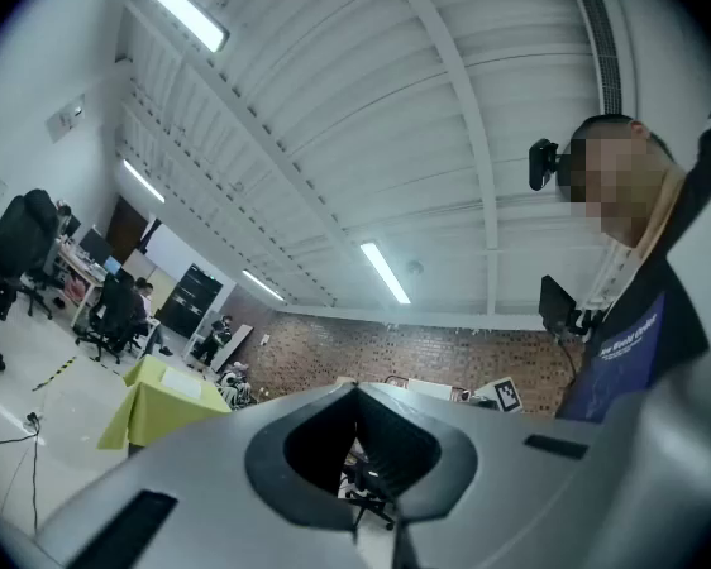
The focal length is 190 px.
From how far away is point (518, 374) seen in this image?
1869 millimetres

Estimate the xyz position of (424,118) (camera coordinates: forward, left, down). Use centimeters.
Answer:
(117.4, -53.8, -129.5)

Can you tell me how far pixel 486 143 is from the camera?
104.1 cm

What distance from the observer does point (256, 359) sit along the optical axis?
4713 mm

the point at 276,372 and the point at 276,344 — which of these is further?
the point at 276,344

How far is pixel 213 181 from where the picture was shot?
2383mm

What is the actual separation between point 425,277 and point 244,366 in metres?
5.108

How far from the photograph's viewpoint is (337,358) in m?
3.473

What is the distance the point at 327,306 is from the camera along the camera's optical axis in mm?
4582

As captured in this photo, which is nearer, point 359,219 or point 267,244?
point 359,219

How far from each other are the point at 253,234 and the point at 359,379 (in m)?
3.050

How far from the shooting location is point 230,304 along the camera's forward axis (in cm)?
825.2

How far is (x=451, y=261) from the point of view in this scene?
7.522ft

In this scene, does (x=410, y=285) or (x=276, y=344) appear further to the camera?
(x=276, y=344)

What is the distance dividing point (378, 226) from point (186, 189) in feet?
12.089

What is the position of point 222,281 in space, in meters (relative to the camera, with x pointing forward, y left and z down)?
(8.782, 6.941, -0.185)

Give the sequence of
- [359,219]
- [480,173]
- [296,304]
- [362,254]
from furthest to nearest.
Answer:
[296,304] → [362,254] → [359,219] → [480,173]

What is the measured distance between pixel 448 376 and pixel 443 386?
0.377m

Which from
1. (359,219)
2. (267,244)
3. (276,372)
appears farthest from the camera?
(276,372)

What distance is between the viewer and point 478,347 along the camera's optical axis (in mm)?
2356

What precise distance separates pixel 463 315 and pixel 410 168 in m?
2.257

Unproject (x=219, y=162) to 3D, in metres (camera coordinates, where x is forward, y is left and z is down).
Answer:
(2.048, 1.862, -1.695)

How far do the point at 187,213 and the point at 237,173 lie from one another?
7.863ft
